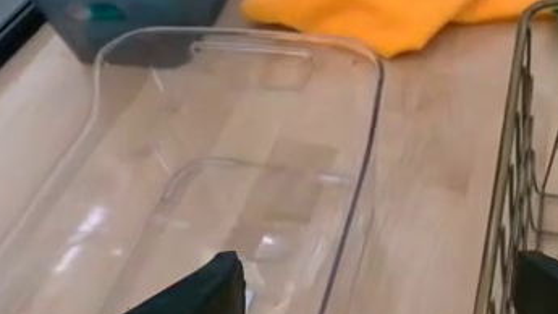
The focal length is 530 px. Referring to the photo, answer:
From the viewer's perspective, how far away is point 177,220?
0.365m

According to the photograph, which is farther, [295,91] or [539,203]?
[295,91]

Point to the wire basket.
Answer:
(518, 138)

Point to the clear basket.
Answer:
(293, 49)

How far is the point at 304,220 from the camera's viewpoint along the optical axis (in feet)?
1.127

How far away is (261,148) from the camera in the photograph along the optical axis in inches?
15.58

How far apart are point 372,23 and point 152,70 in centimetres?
19.9

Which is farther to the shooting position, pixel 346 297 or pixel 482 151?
pixel 482 151

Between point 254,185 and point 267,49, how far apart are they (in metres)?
0.153

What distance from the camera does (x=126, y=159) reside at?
416 millimetres

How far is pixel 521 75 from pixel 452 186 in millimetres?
119

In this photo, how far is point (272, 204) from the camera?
0.358 metres

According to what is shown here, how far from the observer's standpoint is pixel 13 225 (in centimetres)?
39.2

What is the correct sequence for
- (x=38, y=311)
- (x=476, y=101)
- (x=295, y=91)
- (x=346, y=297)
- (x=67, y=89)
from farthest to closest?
(x=67, y=89), (x=295, y=91), (x=476, y=101), (x=38, y=311), (x=346, y=297)

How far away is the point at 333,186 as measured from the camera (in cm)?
35.7

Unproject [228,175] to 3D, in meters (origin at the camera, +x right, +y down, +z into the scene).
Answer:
(-0.035, 0.014, 0.383)

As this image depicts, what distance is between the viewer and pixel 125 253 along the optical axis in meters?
0.356

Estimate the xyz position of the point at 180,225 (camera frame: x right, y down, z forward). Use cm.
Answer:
(-6.6, 4.7, 36.1)

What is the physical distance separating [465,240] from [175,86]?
0.905 ft
